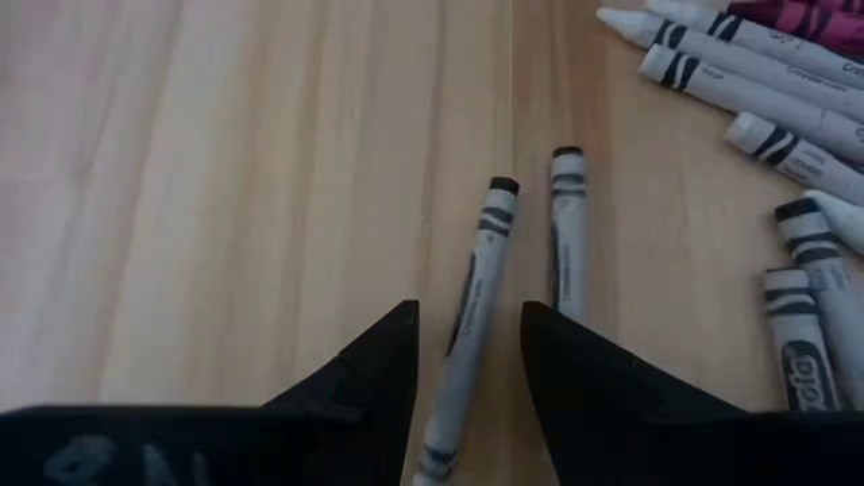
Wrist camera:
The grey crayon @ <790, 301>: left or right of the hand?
Right

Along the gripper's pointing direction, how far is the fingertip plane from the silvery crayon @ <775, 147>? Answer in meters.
~0.015 meters

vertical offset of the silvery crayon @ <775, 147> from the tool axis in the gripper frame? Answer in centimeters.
Up 4.2 centimeters

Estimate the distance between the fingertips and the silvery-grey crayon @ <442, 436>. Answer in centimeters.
~2.8 centimeters

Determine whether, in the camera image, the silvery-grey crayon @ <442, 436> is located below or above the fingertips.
Below

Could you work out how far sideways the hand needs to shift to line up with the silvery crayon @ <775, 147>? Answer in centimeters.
Right 7.6 centimeters

